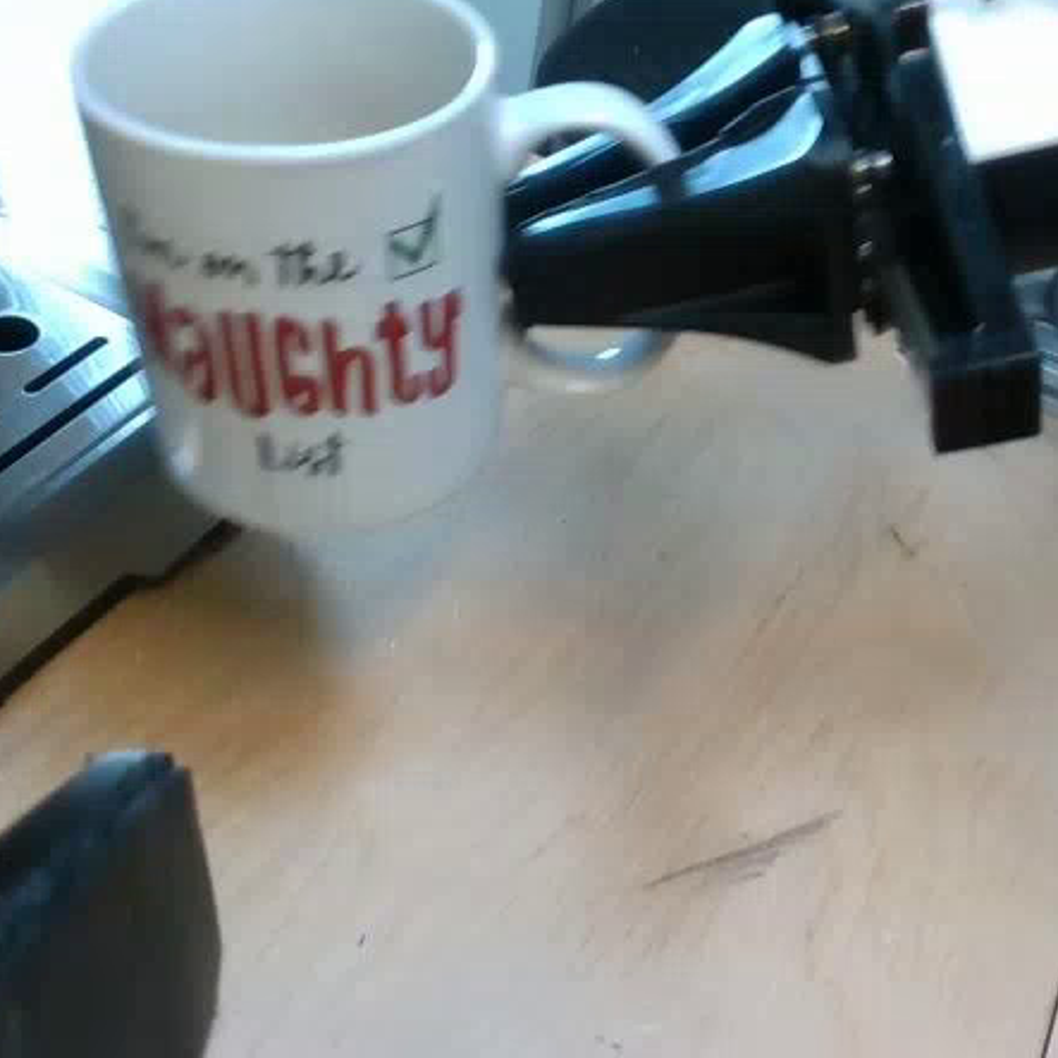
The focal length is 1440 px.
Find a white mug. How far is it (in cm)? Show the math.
Pixel: (323, 192)
Edges: (74, 85), (503, 354)
Apparent size = sqrt((503 - 74)^2 + (354 - 85)^2) = 506 px
Physical size ≈ 9.8 cm
Depth = focal length * physical size / apparent size = 1440 * 9.8 / 506 = 27.9 cm
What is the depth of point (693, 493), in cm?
53.6
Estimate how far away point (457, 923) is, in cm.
39.1
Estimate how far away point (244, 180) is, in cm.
25.3
